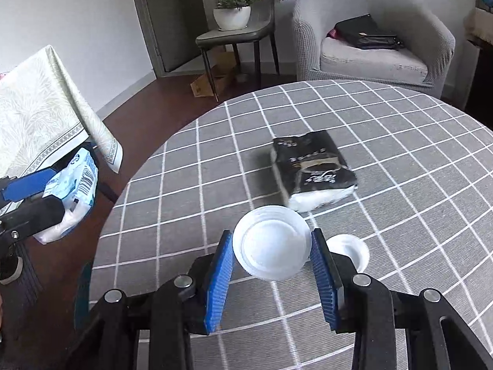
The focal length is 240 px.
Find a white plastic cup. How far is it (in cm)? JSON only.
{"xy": [272, 247], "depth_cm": 12.2}
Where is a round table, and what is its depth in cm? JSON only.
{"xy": [448, 182], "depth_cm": 18.0}
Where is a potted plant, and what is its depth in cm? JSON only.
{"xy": [237, 6], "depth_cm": 104.6}
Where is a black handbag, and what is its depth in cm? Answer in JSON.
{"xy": [366, 33], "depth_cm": 96.7}
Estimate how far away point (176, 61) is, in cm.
221.6
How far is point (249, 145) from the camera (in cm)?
24.5
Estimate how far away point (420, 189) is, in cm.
18.0
